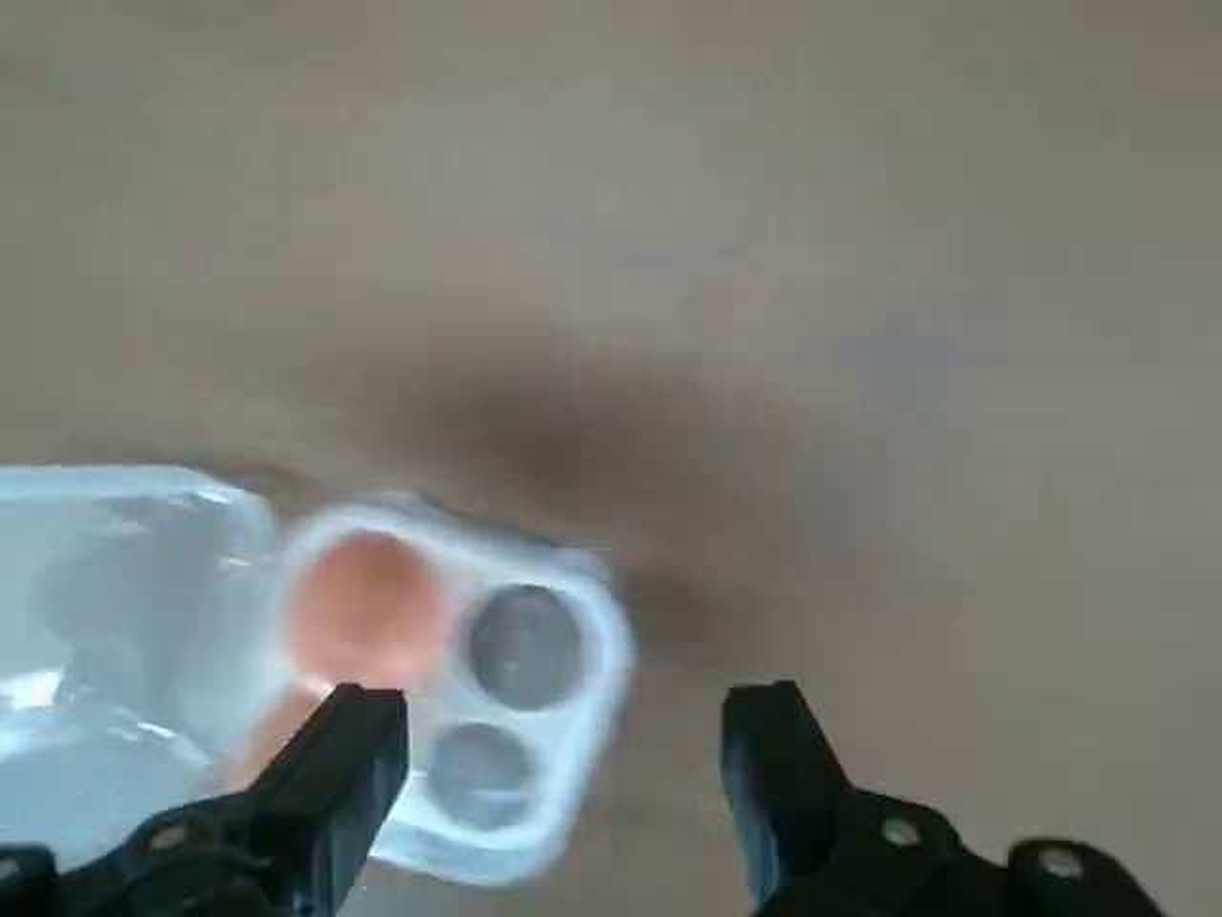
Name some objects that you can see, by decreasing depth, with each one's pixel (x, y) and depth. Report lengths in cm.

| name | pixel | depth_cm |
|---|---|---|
| clear plastic egg carton | [508, 734] | 22.9 |
| brown egg | [268, 738] | 20.3 |
| brown egg | [373, 610] | 19.0 |

